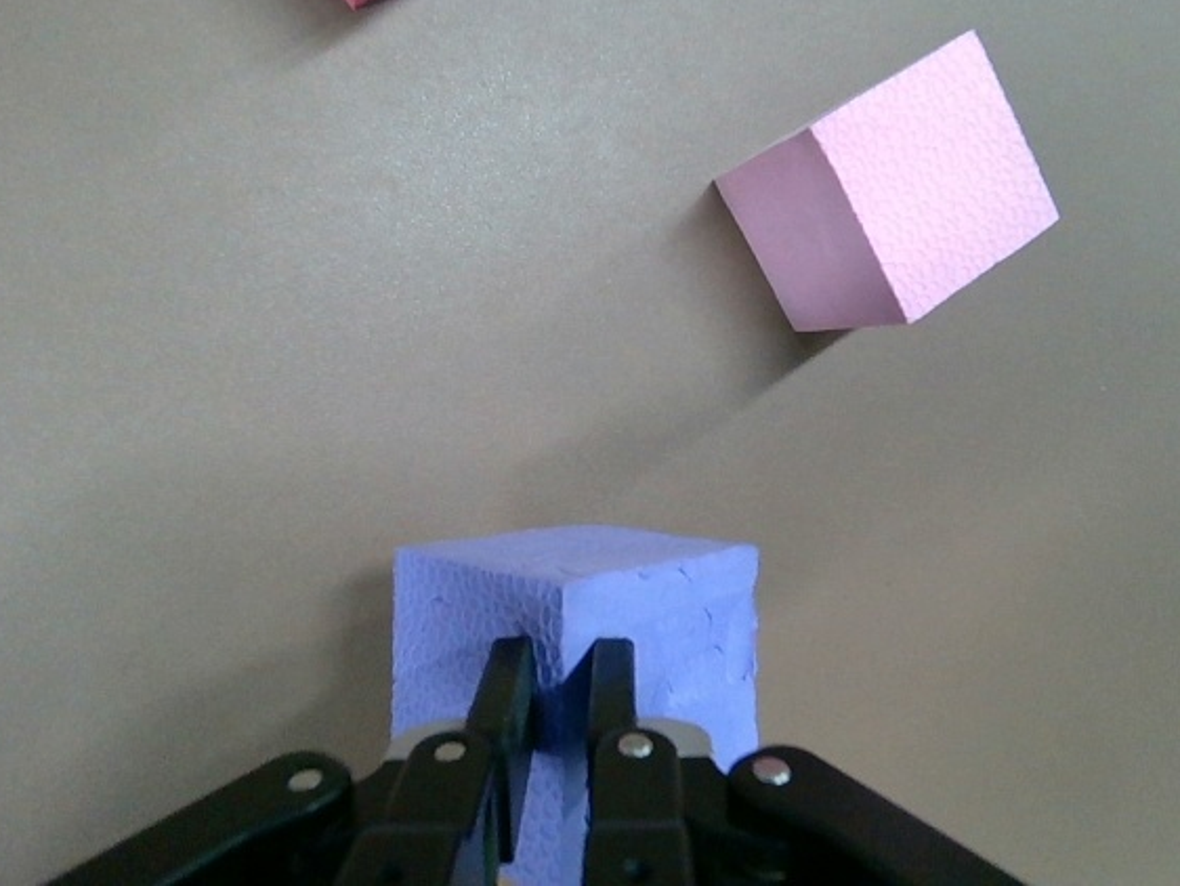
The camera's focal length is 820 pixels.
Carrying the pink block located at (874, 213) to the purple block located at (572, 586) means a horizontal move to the left in the frame.
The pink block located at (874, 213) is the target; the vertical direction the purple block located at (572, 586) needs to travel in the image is up.
